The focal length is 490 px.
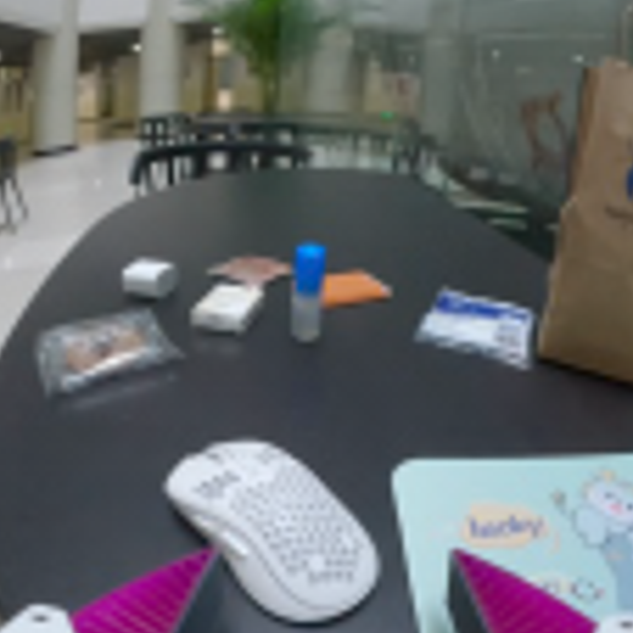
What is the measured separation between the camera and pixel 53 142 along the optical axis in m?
6.48

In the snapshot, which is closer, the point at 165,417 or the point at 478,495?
the point at 478,495

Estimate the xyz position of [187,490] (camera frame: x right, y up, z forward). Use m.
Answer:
(-0.066, -0.086, 0.231)

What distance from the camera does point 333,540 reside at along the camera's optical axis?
0.21 meters

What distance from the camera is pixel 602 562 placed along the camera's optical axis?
0.21 metres

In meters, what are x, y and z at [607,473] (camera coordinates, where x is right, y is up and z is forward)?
(0.201, -0.102, 0.282)

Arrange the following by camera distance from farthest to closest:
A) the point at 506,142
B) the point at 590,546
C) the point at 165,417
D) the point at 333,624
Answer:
the point at 506,142, the point at 165,417, the point at 590,546, the point at 333,624

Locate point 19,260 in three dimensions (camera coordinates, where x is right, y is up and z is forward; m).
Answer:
(-2.080, 0.457, 2.977)

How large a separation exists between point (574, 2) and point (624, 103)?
1.36 m

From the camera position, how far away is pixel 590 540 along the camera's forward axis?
22.9 cm

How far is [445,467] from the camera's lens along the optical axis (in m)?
0.29

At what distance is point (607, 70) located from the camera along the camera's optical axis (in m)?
0.32

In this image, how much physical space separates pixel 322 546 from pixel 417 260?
505 mm

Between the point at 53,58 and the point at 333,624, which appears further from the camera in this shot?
the point at 53,58

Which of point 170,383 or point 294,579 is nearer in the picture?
point 294,579

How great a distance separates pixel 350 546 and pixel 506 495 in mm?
113

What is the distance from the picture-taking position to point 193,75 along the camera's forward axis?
21.260ft

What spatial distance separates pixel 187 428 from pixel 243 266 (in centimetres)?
30.7

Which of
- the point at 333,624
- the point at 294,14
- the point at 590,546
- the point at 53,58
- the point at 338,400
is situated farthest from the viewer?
the point at 53,58

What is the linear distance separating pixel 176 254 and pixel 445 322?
360 mm

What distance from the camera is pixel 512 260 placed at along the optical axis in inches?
27.70

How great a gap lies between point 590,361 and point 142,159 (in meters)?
1.41

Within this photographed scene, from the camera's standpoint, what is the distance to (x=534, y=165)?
172.3 cm
